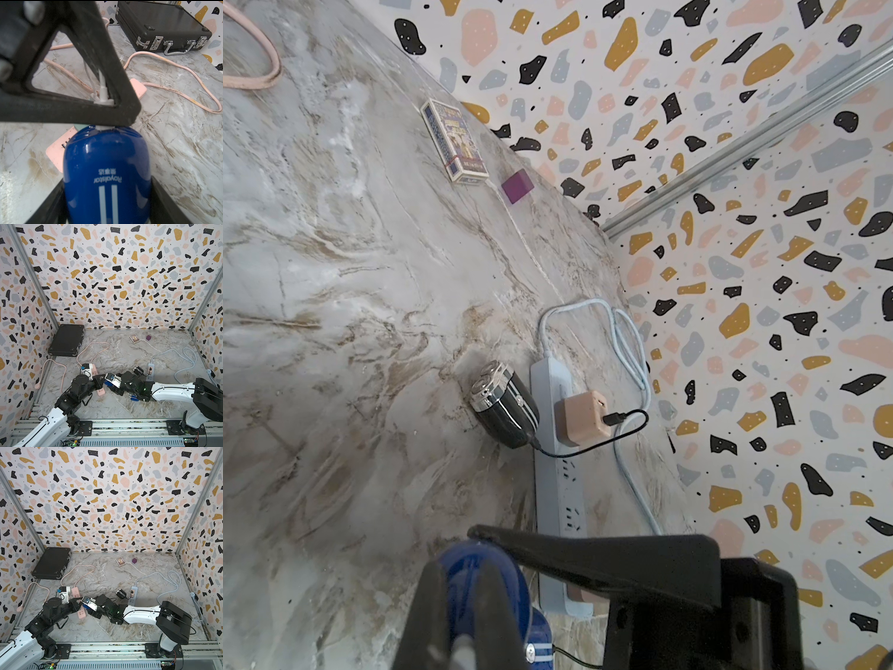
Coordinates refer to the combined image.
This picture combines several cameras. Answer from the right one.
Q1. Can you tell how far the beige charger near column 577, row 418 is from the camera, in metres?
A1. 0.390 m

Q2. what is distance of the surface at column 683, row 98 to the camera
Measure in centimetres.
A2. 73.1 cm

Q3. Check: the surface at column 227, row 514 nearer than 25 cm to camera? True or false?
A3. true

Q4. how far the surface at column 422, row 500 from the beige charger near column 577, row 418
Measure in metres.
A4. 0.172 m

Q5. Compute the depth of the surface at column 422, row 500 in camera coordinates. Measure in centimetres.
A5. 26.2 cm

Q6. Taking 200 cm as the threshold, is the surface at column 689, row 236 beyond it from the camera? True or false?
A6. false

